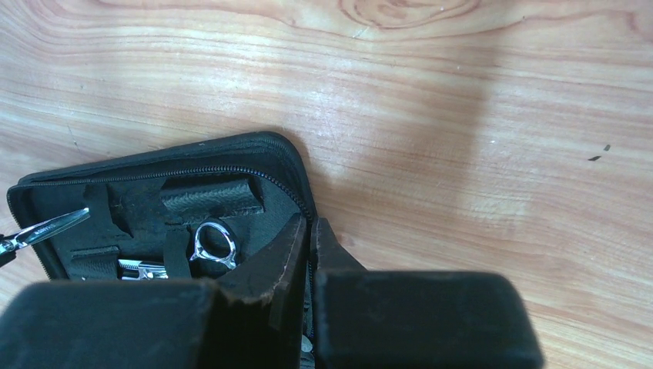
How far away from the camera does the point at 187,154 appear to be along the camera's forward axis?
0.540ft

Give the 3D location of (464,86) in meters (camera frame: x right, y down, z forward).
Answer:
(0.049, -0.033, 0.113)

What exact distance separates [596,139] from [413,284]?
0.360ft

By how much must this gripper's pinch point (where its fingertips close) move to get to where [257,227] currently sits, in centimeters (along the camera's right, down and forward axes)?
(-2.7, 0.4, 1.6)

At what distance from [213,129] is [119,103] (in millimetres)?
59

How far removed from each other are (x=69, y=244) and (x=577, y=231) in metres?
0.286

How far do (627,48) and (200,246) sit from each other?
0.188 metres

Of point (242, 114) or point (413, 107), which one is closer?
point (413, 107)

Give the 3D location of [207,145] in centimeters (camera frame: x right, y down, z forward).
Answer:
(-5.6, -1.8, 15.9)

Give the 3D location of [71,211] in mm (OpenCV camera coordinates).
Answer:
(-161, 19, 208)

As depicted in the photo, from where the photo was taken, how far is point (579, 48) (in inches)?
3.88

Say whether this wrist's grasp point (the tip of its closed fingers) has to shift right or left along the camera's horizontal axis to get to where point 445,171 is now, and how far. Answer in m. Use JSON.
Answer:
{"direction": "right", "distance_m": 0.053}

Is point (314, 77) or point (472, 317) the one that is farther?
point (314, 77)

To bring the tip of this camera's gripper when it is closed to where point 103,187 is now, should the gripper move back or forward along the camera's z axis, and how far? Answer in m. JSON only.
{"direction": "forward", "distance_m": 0.042}

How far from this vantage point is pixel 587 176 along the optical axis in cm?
11.0

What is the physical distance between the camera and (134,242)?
0.664 feet

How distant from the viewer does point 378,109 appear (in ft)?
0.415

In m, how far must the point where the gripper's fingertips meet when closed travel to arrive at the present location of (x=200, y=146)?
0.066

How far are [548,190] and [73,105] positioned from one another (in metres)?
0.237

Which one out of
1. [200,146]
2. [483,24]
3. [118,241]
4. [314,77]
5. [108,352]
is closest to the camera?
[108,352]

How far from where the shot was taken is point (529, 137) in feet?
0.367

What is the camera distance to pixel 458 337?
0.030 m

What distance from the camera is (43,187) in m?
0.213

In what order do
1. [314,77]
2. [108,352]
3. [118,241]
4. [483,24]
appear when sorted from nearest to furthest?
1. [108,352]
2. [483,24]
3. [314,77]
4. [118,241]

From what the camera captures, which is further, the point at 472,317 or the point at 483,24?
the point at 483,24

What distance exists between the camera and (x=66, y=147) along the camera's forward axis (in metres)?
0.202

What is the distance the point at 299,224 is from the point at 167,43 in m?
0.103
